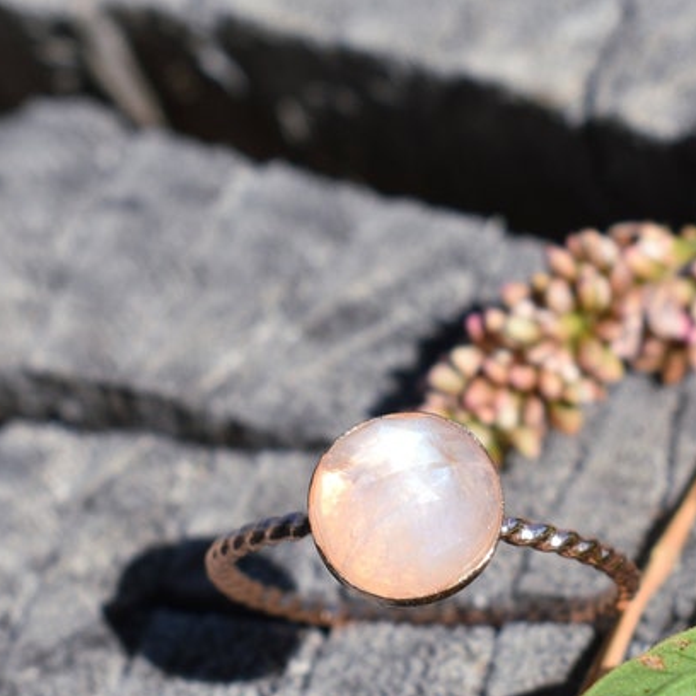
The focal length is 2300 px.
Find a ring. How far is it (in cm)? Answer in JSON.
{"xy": [410, 533], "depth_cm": 10.2}
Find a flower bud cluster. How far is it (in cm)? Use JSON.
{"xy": [628, 319], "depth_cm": 11.7}
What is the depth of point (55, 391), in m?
0.134
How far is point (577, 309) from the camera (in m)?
0.118
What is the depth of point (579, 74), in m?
0.141
